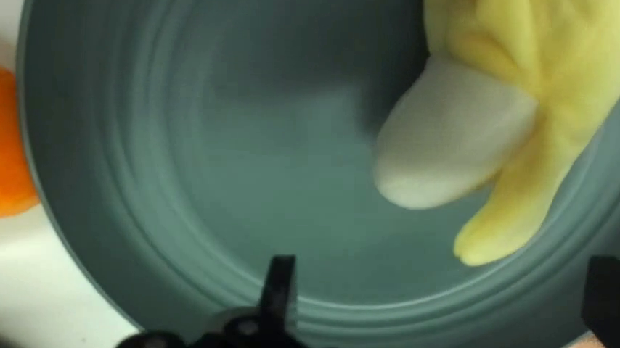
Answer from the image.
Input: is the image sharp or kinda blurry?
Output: a bit blurry
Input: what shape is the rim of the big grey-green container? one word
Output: round
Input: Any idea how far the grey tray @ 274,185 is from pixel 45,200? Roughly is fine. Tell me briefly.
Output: Measured point to point, the grey tray @ 274,185 and pixel 45,200 are 9 centimetres apart.
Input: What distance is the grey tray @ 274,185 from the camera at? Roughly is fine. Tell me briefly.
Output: Relative to the camera, the grey tray @ 274,185 sits at a depth of 23 centimetres.
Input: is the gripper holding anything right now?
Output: no, nothing visible
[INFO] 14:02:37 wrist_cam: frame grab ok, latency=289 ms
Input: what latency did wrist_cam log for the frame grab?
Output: 289 ms
